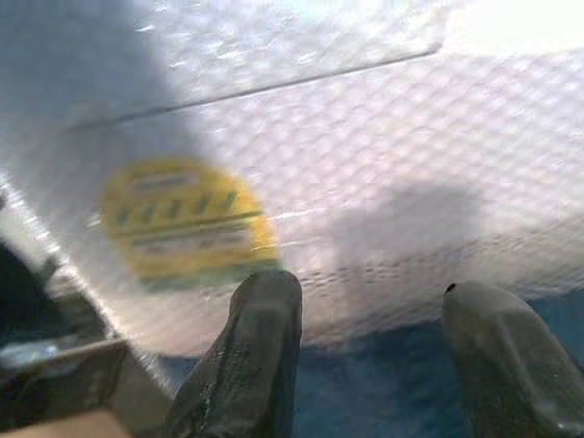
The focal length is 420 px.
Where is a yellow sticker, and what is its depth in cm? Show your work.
Location: (187, 219)
Edges: (102, 230), (263, 212)
Apparent span = √((263 − 102)² + (230 − 212)²) = 162 px
Actual span ≈ 8.0 cm
Distance from the camera = focal length × actual span ÷ apparent span = 420 × 8.0 ÷ 162 = 20.7 cm
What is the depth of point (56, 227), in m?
0.21
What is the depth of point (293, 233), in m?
0.22
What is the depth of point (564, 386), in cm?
6.0
